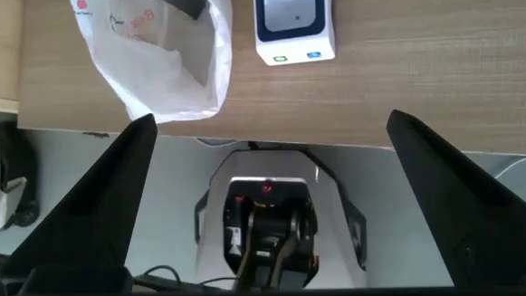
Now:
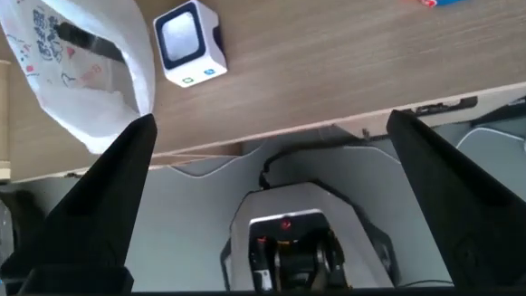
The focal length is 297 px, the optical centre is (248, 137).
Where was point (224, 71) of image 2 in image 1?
[331, 57]
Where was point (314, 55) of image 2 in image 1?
[463, 64]
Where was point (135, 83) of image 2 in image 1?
[219, 52]
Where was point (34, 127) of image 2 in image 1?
[55, 68]
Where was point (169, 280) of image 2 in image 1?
[163, 244]
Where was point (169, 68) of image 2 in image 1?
[266, 40]
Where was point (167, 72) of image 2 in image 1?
[259, 44]
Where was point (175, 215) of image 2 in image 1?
[179, 181]
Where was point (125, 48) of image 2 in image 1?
[215, 1]
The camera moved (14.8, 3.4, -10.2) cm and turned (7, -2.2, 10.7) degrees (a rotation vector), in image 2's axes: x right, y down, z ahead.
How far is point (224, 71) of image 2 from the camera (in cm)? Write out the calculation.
Same point in image 1: (331, 57)
Lens distortion: small
Corrected for the turn = (331, 57) rotated by (-7, 2.2, -10.7) degrees = (328, 79)
Disparity in x = 328 - 224 = 104 px
Pixels from centre = 328 - 248 = 80 px
Depth = (focal length * move right - pixels from centre * move ahead) / disparity = (297 * 14.8 - 80 * (-10.2)) / 104 = (4395.6 - (-816)) / 104 = 5211.6 / 104 = 50.1 cm
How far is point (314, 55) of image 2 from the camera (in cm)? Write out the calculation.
Same point in image 1: (463, 64)
Lens distortion: small
Corrected for the turn = (463, 64) rotated by (-7, 2.2, -10.7) degrees = (460, 61)
Disparity in x = 460 - 314 = 146 px
Pixels from centre = 460 - 248 = 212 px
Depth = (focal length * move right - pixels from centre * move ahead) / disparity = (297 * 14.8 - 212 * (-10.2)) / 146 = (4395.6 - (-2162.4)) / 146 = 6558 / 146 = 44.9 cm
